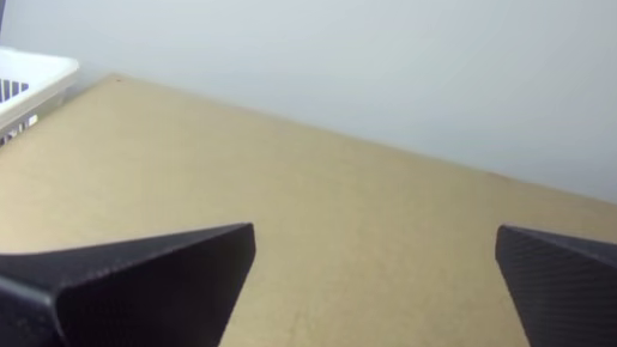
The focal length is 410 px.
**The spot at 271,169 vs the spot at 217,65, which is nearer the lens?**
Between the spot at 217,65 and the spot at 271,169, the nearer to the camera turns out to be the spot at 271,169.

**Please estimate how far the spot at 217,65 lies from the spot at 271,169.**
Going straight from the spot at 217,65 to the spot at 271,169 covers 0.310 meters.

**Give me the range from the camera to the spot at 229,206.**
The distance from the camera to the spot at 229,206 comes out to 0.351 meters.

